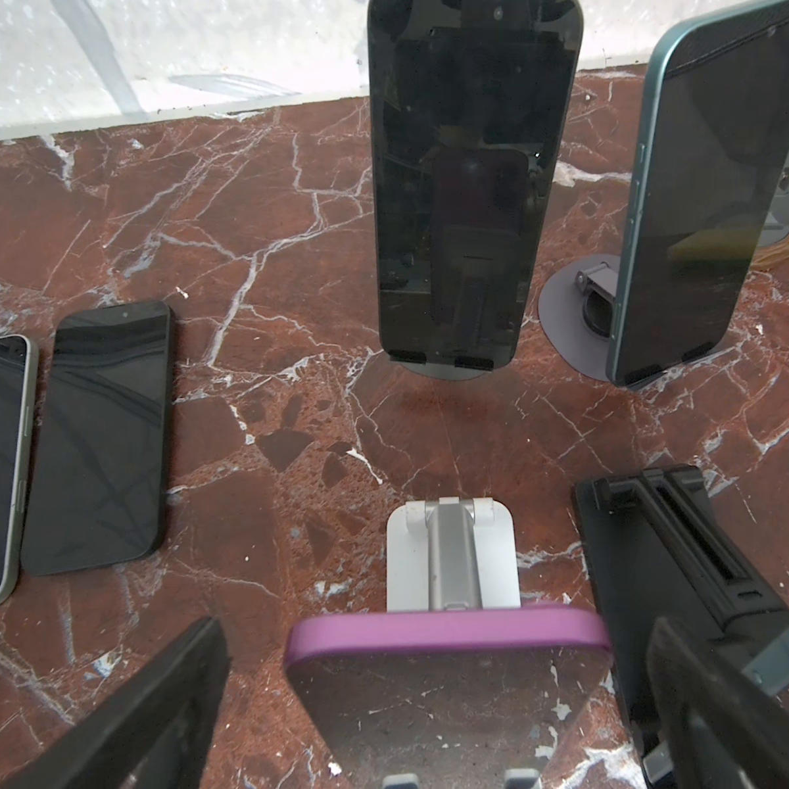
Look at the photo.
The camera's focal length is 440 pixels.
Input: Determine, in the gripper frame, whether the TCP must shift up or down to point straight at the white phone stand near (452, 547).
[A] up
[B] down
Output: B
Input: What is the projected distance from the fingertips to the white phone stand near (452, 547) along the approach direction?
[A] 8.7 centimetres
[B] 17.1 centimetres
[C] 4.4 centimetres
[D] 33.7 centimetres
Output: A
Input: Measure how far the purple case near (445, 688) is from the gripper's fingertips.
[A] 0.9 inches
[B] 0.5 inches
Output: B
